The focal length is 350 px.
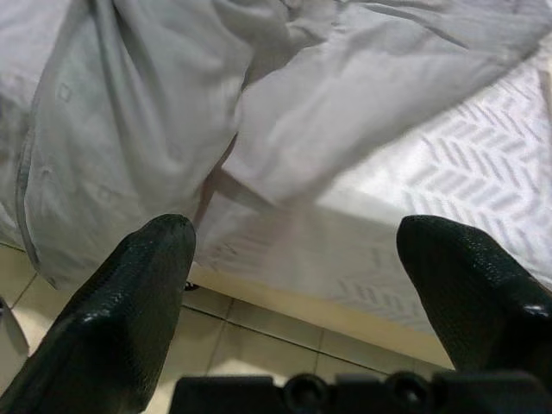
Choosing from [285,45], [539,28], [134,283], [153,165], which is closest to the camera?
[134,283]

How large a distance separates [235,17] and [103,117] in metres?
0.135

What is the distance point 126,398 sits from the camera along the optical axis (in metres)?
0.065

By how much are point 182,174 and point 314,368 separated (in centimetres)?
51.1

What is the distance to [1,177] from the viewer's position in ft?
1.142

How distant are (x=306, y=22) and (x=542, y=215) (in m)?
0.278

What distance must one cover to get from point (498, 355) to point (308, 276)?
0.340m

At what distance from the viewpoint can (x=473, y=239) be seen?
76mm

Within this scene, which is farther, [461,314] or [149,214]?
[149,214]

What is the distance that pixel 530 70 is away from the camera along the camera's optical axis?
1.319ft

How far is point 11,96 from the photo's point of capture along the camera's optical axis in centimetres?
29.9

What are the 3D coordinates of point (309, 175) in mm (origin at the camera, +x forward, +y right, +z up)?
(276, 26, 22)

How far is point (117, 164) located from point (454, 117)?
311mm

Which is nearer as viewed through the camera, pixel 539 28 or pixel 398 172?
pixel 398 172

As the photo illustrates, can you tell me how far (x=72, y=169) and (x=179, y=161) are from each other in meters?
0.083

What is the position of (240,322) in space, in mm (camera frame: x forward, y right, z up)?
(656, -68, -223)

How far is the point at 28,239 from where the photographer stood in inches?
11.99

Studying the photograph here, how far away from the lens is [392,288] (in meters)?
0.377

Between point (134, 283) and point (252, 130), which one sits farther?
point (252, 130)

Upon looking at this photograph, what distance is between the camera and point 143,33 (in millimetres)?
263

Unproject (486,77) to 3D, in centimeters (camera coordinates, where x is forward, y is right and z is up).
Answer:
(35.6, 21.6, 13.0)

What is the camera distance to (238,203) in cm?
28.8

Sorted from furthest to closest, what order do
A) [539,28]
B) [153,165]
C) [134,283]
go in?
1. [539,28]
2. [153,165]
3. [134,283]
